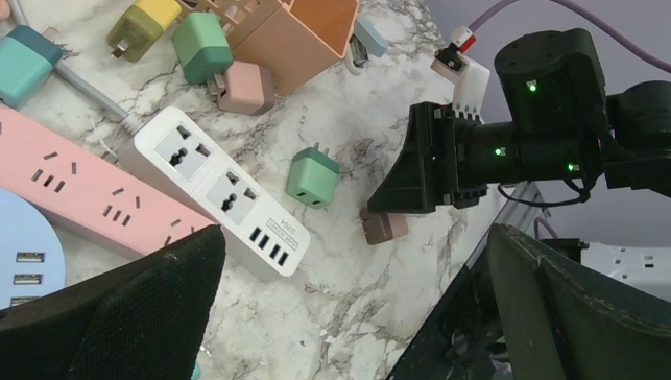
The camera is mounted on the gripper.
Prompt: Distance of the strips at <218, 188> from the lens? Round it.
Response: 0.35 m

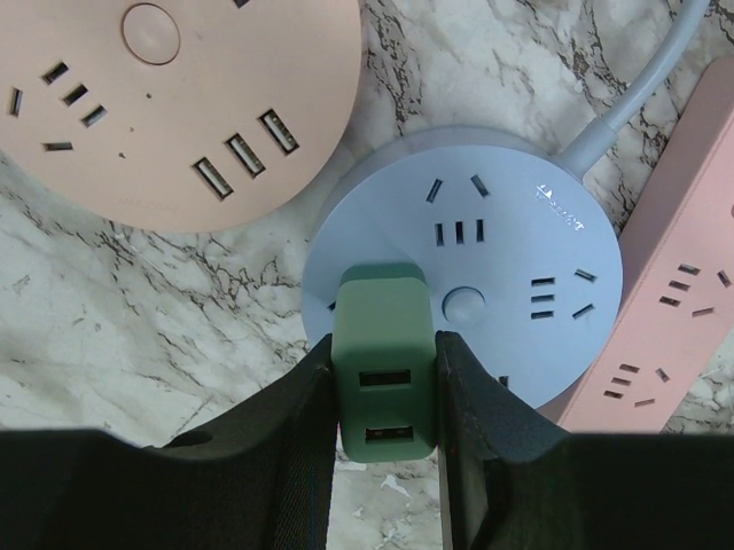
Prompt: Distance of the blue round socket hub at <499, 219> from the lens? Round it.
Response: 0.15 m

